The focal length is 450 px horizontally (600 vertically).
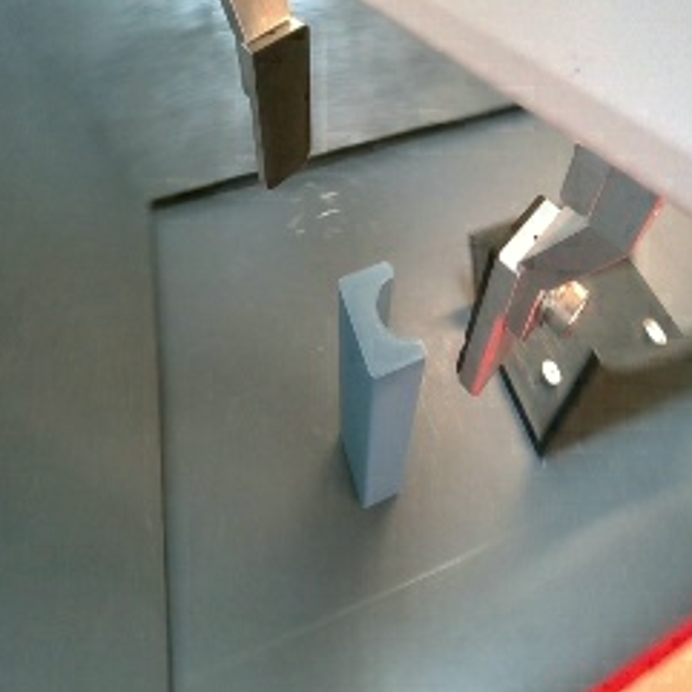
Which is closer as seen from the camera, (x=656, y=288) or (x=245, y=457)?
(x=245, y=457)

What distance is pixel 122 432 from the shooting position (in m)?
0.238

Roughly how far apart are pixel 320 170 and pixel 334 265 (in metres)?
0.079

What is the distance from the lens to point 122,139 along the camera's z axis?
12.99 inches

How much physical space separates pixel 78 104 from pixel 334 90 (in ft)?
0.621

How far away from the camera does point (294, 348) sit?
291 millimetres

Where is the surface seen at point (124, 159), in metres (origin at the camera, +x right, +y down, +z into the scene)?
(-0.165, -0.105, 0.332)

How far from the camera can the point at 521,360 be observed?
0.279m

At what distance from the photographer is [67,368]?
22.8 centimetres

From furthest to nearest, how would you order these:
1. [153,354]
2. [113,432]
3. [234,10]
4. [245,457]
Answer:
[153,354]
[245,457]
[113,432]
[234,10]

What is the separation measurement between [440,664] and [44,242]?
269 millimetres

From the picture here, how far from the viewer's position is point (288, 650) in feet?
0.704

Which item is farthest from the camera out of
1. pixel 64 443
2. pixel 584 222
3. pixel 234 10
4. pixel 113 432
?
pixel 113 432

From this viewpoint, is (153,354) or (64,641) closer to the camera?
(64,641)

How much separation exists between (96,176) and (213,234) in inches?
3.26

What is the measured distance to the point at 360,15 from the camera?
0.355 meters

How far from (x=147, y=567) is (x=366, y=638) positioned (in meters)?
0.109

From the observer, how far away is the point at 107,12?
319 mm

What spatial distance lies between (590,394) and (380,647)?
136 mm

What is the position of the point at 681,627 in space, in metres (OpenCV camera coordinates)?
(0.164, 0.103, 0.219)

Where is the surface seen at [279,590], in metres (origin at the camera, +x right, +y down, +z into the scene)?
(-0.033, 0.092, 0.227)

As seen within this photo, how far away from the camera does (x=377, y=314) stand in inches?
6.94
